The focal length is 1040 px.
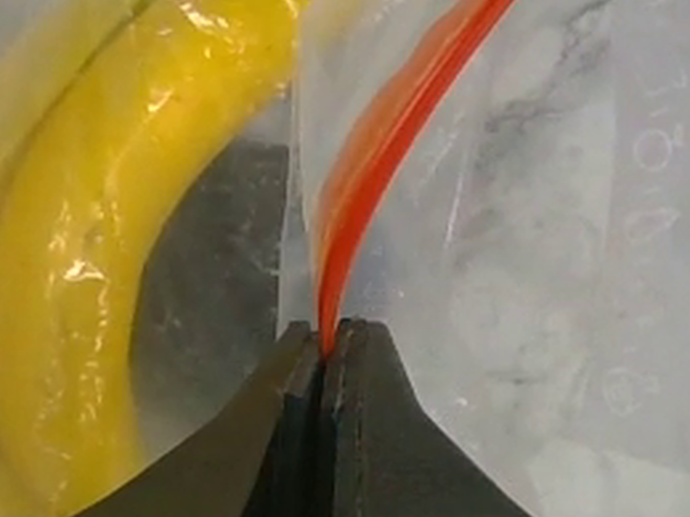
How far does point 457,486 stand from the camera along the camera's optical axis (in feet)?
0.283

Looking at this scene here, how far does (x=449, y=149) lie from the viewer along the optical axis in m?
0.318

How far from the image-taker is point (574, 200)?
34.9 centimetres

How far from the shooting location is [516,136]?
0.339m

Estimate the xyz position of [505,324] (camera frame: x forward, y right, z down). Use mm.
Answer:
(326, 50, 21)

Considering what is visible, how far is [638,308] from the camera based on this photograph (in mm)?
358

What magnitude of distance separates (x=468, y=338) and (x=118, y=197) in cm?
13.8

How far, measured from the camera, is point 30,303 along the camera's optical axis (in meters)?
0.210

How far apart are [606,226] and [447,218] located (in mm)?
69

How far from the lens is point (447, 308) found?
316mm

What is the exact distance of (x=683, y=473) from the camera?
0.360 meters

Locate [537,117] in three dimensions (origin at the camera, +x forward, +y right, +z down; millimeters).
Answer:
(345, 64, -47)

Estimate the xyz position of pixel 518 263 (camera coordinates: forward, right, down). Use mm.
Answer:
(333, 56, 1)

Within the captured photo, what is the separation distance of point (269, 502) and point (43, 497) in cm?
13.9

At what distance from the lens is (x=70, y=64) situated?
221 mm

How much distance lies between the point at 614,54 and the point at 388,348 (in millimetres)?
267
